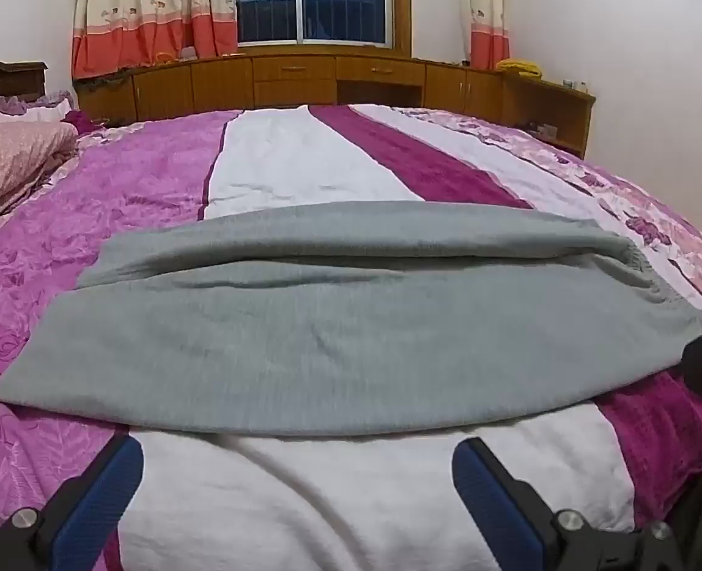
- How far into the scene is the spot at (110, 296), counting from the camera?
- ~24.5 centimeters.
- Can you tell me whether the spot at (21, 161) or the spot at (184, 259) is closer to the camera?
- The spot at (184, 259).
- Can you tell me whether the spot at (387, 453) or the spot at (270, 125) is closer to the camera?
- The spot at (387, 453).
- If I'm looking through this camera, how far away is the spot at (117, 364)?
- ~18.7 centimeters.
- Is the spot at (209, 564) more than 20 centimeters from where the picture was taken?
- Nope.
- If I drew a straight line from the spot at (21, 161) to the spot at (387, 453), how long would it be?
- ~87.5 centimeters.
